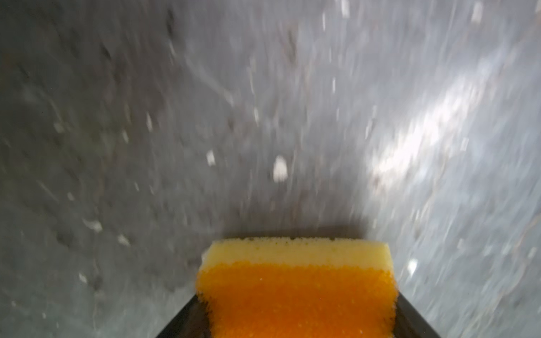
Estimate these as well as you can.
Give me the range from the camera to the sponge at x=298, y=313. Answer: Estimated at 7.8 centimetres.
Would you say pixel x=486, y=133 lies more than 4 centimetres from where the camera is? True or false? Answer: true
Say the depth of pixel x=36, y=226. Answer: 11.8 centimetres from the camera.
